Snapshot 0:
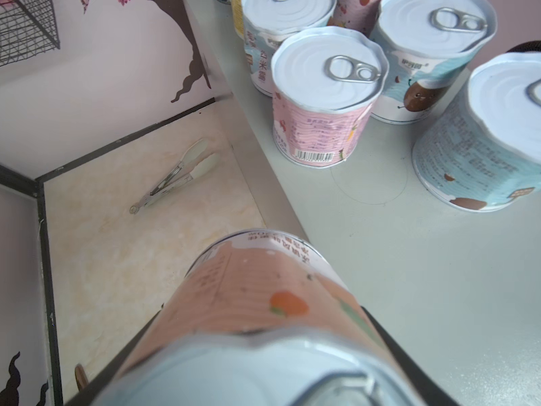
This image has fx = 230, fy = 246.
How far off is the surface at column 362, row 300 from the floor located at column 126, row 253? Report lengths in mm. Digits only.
545
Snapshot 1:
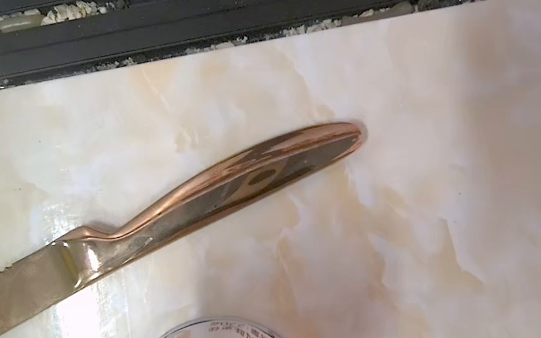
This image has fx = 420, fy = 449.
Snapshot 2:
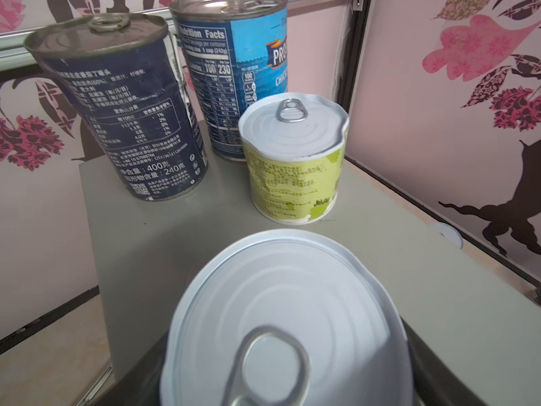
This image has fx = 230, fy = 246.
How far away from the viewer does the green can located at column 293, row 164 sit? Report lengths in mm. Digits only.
134
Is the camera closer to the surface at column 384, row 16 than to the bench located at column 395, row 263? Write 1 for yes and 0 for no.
0
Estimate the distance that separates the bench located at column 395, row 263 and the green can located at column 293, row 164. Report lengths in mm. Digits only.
94
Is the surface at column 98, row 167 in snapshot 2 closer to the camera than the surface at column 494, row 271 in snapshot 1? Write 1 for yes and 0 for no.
0
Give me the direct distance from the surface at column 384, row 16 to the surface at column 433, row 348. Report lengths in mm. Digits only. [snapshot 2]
676
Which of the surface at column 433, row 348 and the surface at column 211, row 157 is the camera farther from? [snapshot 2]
surface at column 211, row 157
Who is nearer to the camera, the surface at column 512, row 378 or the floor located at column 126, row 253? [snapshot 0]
surface at column 512, row 378
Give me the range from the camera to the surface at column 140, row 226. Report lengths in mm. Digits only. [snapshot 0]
543
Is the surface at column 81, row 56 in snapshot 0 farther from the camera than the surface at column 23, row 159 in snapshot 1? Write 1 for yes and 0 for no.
1
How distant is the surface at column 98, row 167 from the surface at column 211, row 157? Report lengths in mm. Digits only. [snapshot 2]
107
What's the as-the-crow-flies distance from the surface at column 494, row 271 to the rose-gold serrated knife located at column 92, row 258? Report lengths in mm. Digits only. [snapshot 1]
146
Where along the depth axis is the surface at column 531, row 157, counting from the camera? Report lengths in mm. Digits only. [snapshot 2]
423
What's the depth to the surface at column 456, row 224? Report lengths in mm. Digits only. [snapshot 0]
172
